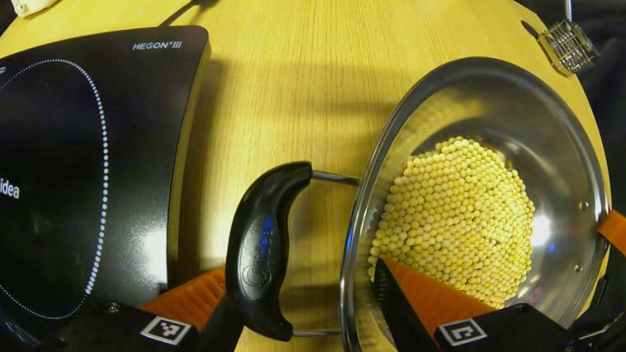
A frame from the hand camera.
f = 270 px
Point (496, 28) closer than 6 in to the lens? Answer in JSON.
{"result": false}
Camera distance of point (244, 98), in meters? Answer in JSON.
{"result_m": 0.172}
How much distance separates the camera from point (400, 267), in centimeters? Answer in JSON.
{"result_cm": 12.8}
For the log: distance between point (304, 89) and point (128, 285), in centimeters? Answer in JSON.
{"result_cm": 17.6}
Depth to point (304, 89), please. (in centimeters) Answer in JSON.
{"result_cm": 18.0}
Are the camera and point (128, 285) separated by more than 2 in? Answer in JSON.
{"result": true}
